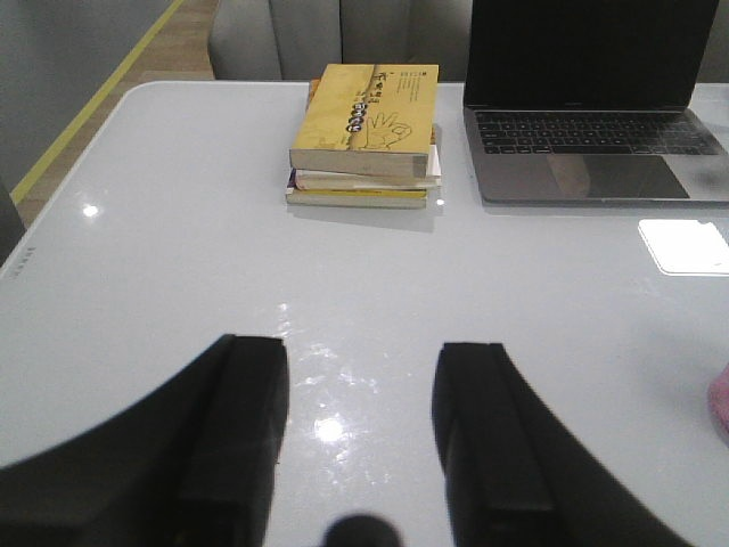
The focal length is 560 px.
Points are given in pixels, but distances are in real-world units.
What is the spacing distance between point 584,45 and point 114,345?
641mm

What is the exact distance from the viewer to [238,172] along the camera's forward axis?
65.9cm

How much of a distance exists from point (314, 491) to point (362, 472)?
0.114 ft

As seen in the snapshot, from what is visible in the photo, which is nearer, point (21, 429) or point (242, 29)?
point (21, 429)

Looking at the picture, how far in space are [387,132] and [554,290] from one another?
0.235 metres

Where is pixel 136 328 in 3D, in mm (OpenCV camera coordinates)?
(-196, 69, 481)

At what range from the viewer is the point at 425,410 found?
42.1 centimetres

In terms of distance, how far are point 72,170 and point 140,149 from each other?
80 mm

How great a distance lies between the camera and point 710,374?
0.446 m

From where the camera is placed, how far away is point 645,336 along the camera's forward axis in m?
0.473

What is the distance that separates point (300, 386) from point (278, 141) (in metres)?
0.371

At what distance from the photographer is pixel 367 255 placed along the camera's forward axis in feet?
1.803

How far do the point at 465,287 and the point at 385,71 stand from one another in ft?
1.089

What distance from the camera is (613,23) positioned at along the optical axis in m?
0.698

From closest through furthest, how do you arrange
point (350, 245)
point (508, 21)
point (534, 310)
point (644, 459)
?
point (644, 459) → point (534, 310) → point (350, 245) → point (508, 21)

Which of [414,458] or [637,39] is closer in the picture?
[414,458]

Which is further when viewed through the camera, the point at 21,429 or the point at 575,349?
the point at 575,349

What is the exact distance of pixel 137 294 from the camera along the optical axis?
512 millimetres

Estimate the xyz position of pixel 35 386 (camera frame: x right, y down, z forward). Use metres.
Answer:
(-0.256, 0.108, 0.438)

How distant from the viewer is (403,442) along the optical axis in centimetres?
40.2

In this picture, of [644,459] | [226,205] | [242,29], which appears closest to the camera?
[644,459]

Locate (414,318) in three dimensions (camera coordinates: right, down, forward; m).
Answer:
(0.043, 0.062, 0.489)

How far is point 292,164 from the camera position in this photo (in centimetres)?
59.2
